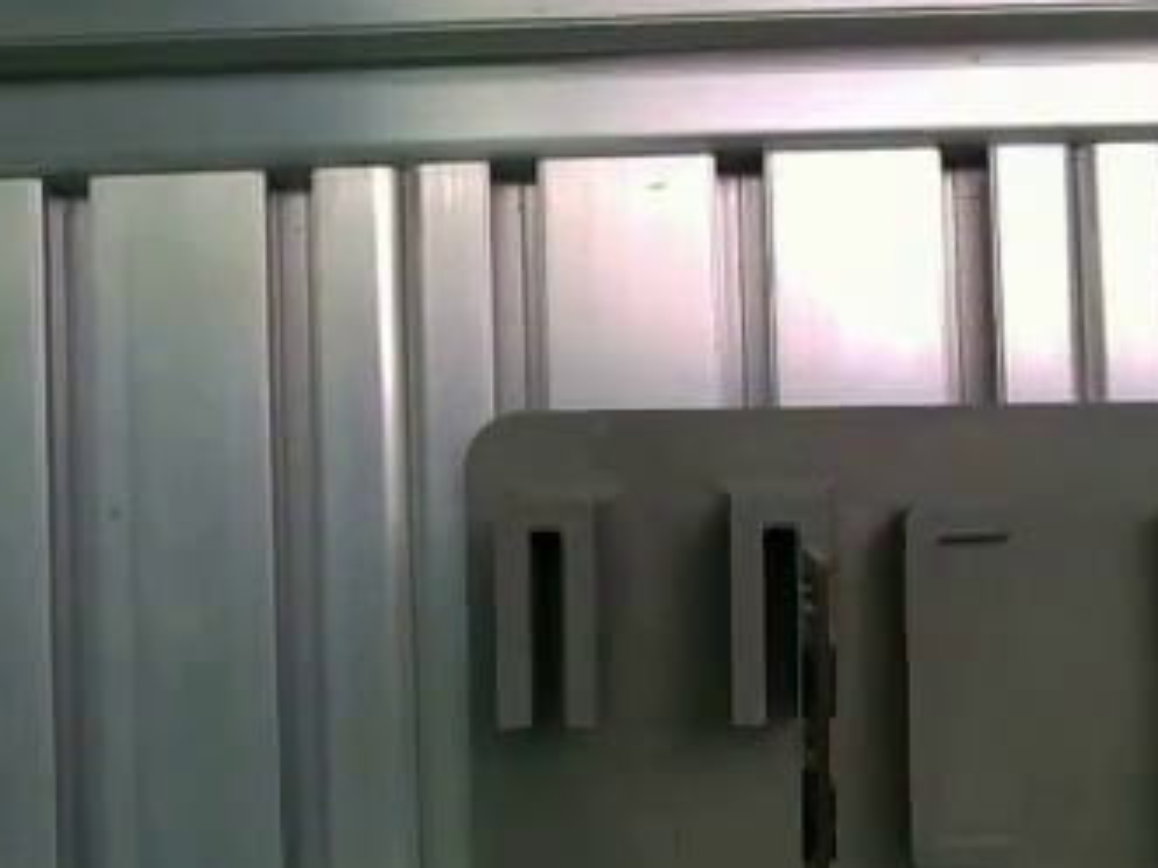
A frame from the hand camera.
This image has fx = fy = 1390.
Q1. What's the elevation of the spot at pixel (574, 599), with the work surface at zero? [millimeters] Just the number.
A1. 27

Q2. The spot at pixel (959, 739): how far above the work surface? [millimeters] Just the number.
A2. 15

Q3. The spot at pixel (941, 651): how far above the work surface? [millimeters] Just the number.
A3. 15

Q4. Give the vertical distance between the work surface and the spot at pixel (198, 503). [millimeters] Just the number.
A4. 0

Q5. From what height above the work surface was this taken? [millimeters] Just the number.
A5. 241

